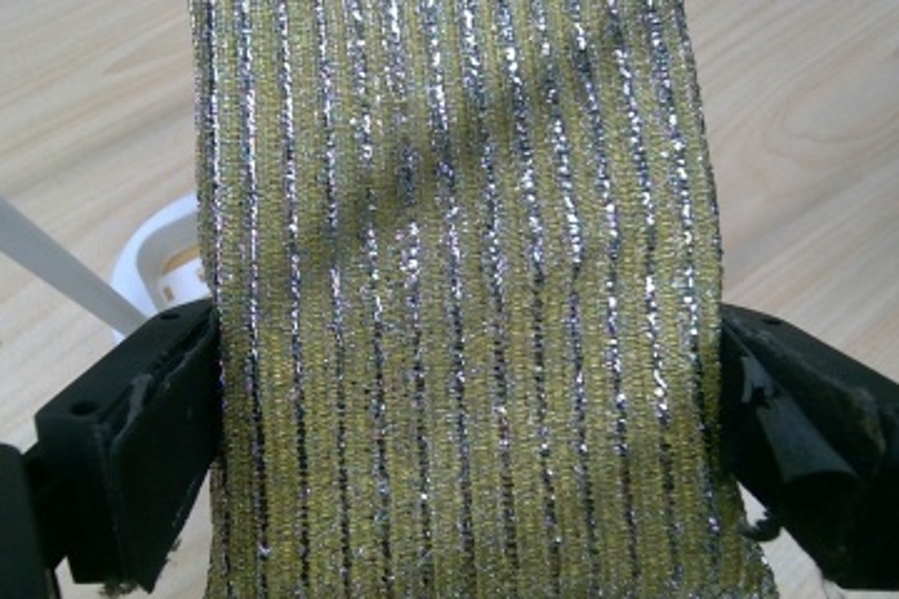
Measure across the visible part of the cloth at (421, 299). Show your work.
Real span ≈ 7.6 cm
Edges: (218, 305), (717, 292)
Span in pixels = √((717 − 218)² + (305 − 292)²) = 499 px
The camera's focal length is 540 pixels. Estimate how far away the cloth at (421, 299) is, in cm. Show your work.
Depth = focal length × real span / span in pixels = 540 × 7.6 / 499 = 8.2 cm
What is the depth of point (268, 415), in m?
0.080
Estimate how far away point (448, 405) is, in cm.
8.0
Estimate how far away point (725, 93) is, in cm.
21.7
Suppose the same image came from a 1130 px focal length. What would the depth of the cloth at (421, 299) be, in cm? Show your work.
Depth = focal length × real span / span in pixels = 1130 × 7.6 / 499 = 17.2 cm
